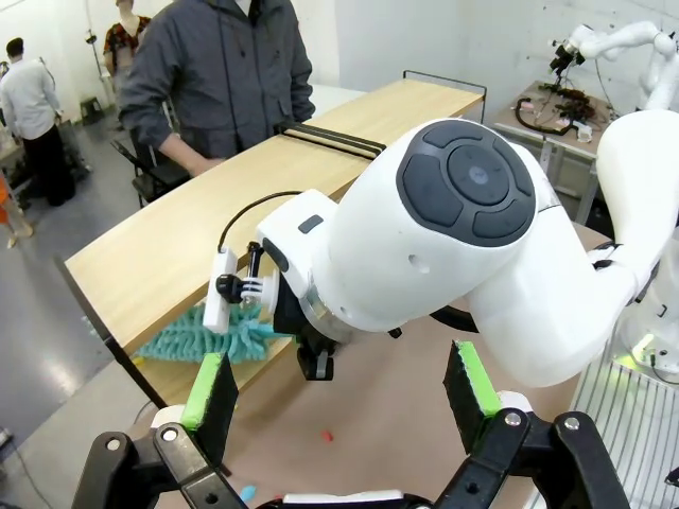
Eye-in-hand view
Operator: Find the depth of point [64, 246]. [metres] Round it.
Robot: 2.41 metres
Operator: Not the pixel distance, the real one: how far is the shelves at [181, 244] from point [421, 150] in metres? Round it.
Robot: 0.33 metres
